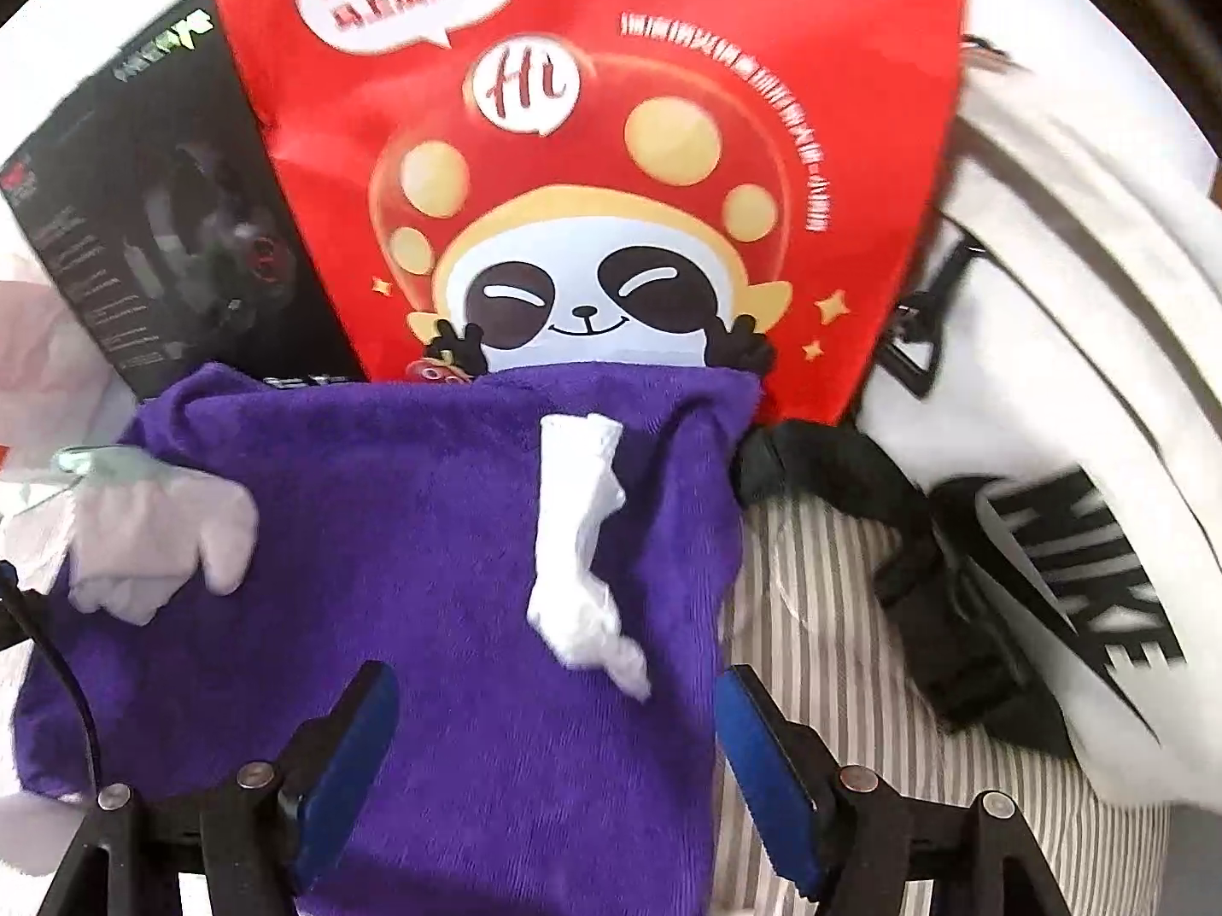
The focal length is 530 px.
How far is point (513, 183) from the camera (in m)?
0.142
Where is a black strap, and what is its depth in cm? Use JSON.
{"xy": [930, 575], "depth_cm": 15.8}
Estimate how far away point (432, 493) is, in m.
0.225
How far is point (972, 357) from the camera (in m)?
0.130
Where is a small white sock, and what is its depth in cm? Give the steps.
Location: (576, 541)
Endpoints: (562, 415), (590, 669)
Size in pixels = √((590 - 562)² + (669 - 415)²) = 256 px
Real size ≈ 8.8 cm
Distance = focal length · real size / size in pixels = 530 · 8.8 / 256 = 18.2 cm
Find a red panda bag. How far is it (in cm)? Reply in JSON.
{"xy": [616, 166], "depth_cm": 13.1}
